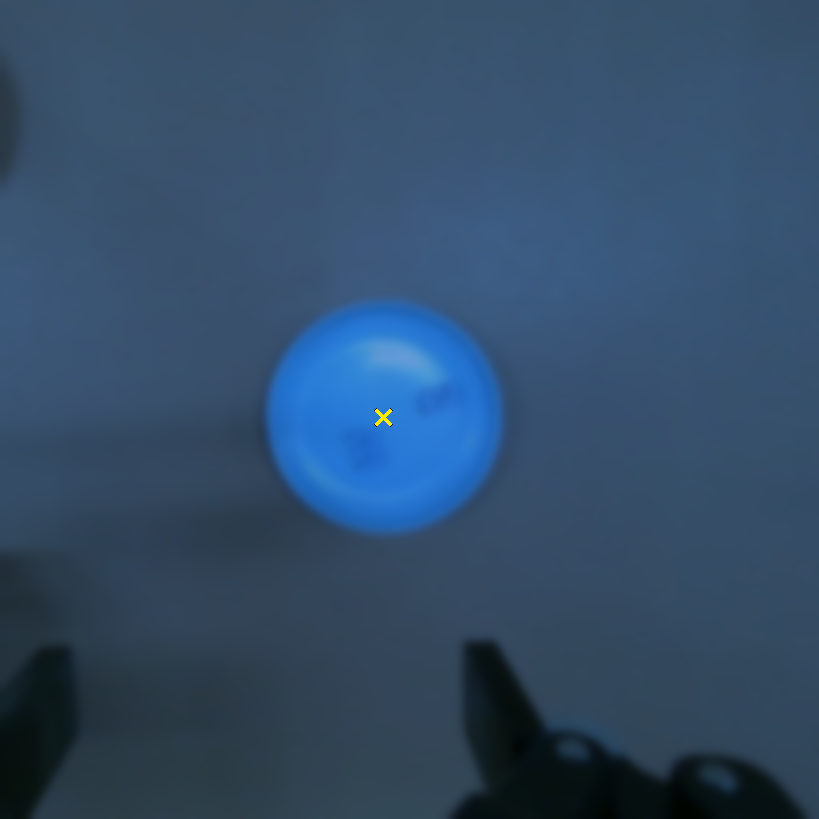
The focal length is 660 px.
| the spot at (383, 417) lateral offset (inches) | 2.9 to the right |
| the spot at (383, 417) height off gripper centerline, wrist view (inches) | 0.3 up |
